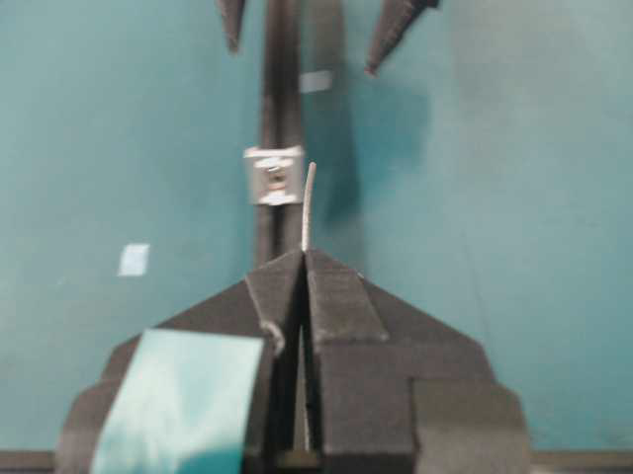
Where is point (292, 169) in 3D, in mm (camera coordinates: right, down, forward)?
(-8, -29, 244)

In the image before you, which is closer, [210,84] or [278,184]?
[278,184]

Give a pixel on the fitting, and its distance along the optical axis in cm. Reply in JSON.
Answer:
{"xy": [274, 177], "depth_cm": 24.6}

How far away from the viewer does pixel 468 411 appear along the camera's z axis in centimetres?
7.9

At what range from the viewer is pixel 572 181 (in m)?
0.32

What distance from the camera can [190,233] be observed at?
0.29 m

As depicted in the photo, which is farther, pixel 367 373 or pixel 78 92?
pixel 78 92

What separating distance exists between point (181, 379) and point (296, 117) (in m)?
0.22

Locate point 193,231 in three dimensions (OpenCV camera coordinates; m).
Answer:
(-0.055, -0.007, 0.295)

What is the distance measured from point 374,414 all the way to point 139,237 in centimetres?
23.2

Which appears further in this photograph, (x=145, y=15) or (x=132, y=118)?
(x=145, y=15)

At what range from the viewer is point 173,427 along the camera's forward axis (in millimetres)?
78

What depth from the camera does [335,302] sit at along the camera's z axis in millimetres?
112

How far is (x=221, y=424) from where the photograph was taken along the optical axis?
0.08m

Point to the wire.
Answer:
(308,206)

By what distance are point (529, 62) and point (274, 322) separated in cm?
33.1

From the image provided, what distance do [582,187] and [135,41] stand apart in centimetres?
27.1

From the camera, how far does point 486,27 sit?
40.7 cm

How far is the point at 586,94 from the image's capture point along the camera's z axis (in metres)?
0.36
